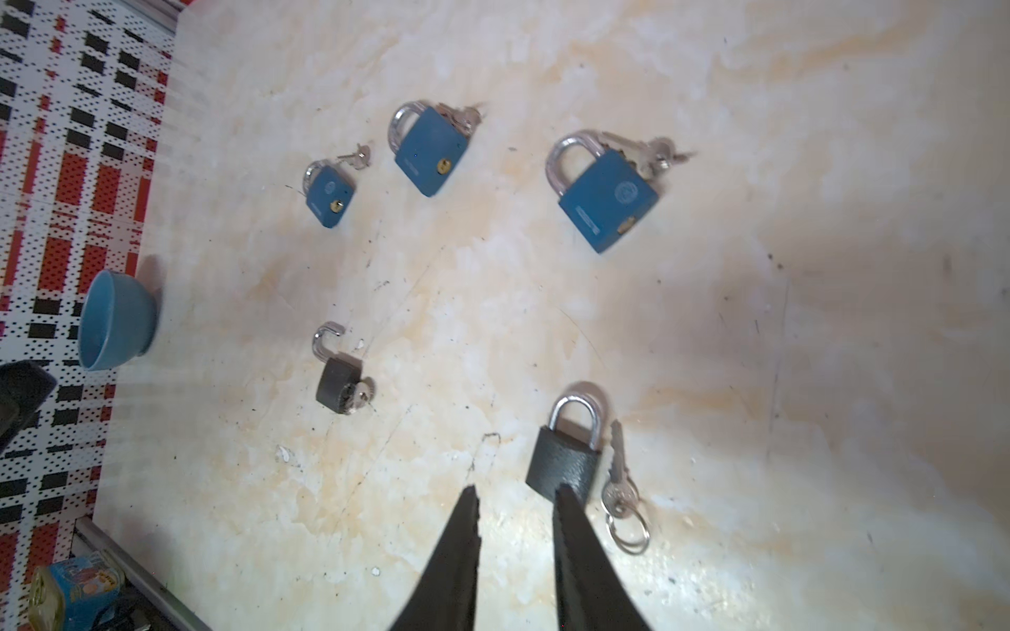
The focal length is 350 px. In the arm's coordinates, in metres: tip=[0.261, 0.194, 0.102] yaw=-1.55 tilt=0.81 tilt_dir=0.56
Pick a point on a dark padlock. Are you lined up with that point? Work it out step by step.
Dark padlock: pixel (563, 463)
Going straight down, the gripper lands at: (592, 457)
Error right in the image: about -0.014 m
Error up in the image: about -0.004 m
Image right, in the arm's axes = (cos(yaw), sin(yaw)) = (cos(-1.55), sin(-1.55)) = (0.021, -1.000)
Image up, in the arm's axes = (-sin(yaw), cos(yaw)) = (1.000, 0.021)
Move = error right * image right + error up * image up = -0.014 * (0.021, -1.000) + (-0.004) * (1.000, 0.021) = (-0.004, 0.014) m
Target = tip + move = (0.261, 0.194) + (-0.004, 0.014) = (0.257, 0.208) m
Distance to move = sqrt((-0.004)^2 + 0.014^2) = 0.015 m
Lined up (within 0.02 m)? 0.015 < 0.02, so yes
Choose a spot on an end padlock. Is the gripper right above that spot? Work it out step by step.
End padlock: pixel (608, 198)
Going straight down, the gripper lands at: (592, 457)
Error right in the image: about 0.016 m
Error up in the image: about 0.115 m
Image right, in the arm's axes = (cos(yaw), sin(yaw)) = (cos(-1.55), sin(-1.55)) = (0.021, -1.000)
Image up, in the arm's axes = (-sin(yaw), cos(yaw)) = (1.000, 0.021)
Move = error right * image right + error up * image up = 0.016 * (0.021, -1.000) + 0.115 * (1.000, 0.021) = (0.115, -0.014) m
Target = tip + move = (0.261, 0.194) + (0.115, -0.014) = (0.376, 0.180) m
Distance to move = sqrt(0.115^2 + (-0.014)^2) = 0.116 m
Lined up (within 0.02 m)? 0.116 >= 0.02, so no
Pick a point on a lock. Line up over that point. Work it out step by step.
Lock: pixel (429, 150)
Going straight down, the gripper lands at: (592, 457)
Error right in the image: about -0.095 m
Error up in the image: about 0.174 m
Image right, in the arm's axes = (cos(yaw), sin(yaw)) = (cos(-1.55), sin(-1.55)) = (0.021, -1.000)
Image up, in the arm's axes = (-sin(yaw), cos(yaw)) = (1.000, 0.021)
Move = error right * image right + error up * image up = -0.095 * (0.021, -1.000) + 0.174 * (1.000, 0.021) = (0.172, 0.099) m
Target = tip + move = (0.261, 0.194) + (0.172, 0.099) = (0.433, 0.293) m
Distance to move = sqrt(0.172^2 + 0.099^2) = 0.198 m
Already lined up (within 0.02 m)? 0.198 >= 0.02, so no
